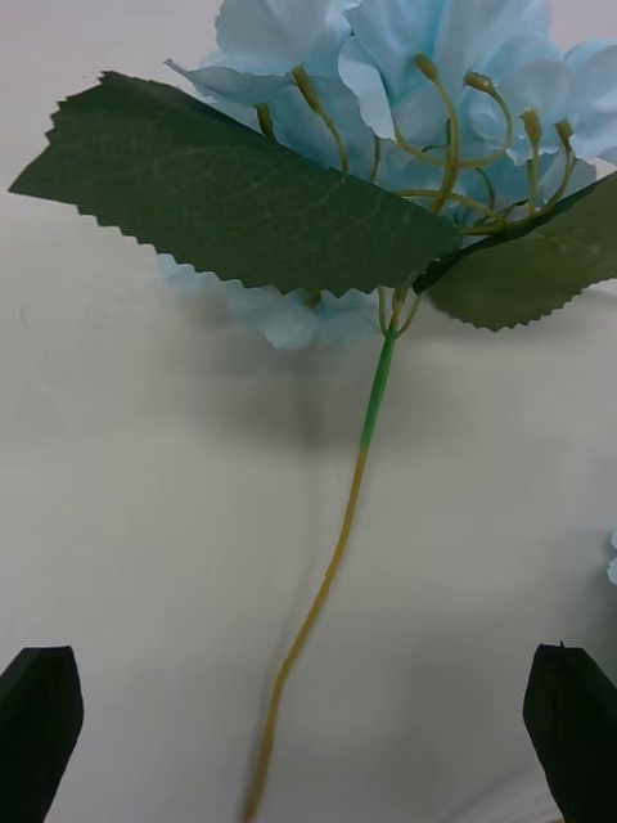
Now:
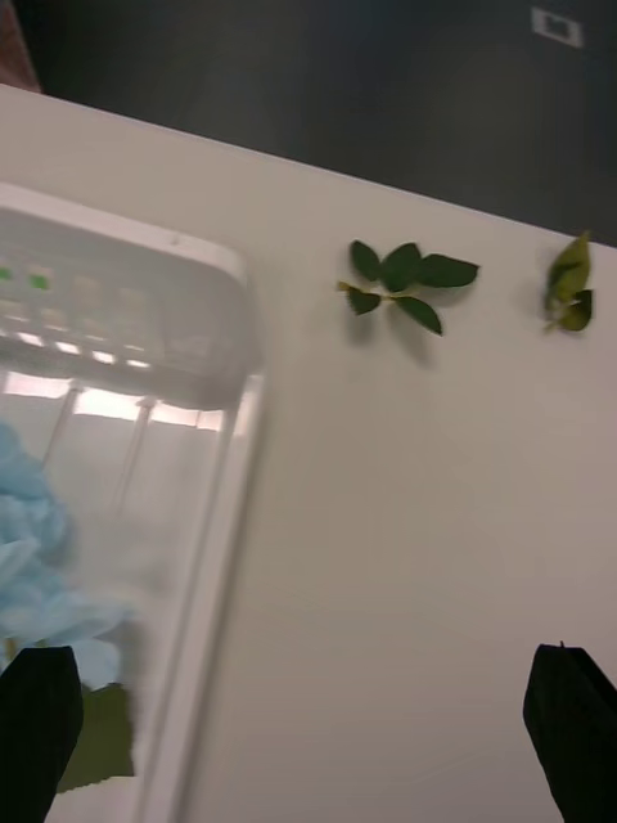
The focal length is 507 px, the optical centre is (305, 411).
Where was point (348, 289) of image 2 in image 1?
out of view
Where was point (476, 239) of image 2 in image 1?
out of view
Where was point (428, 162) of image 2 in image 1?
out of view
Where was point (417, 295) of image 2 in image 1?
out of view
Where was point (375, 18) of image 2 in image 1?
out of view
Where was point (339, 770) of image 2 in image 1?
out of view
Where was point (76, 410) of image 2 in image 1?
out of view
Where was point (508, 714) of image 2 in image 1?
[194, 504]
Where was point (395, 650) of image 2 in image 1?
out of view
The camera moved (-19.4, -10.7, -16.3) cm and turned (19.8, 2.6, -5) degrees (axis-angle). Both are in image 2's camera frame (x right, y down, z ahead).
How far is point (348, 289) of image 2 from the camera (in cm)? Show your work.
In image 1: out of view, so can't triangulate
Estimated depth ≈ 39.3 cm
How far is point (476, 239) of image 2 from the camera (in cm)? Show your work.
In image 1: out of view, so can't triangulate
Estimated depth ≈ 47.3 cm
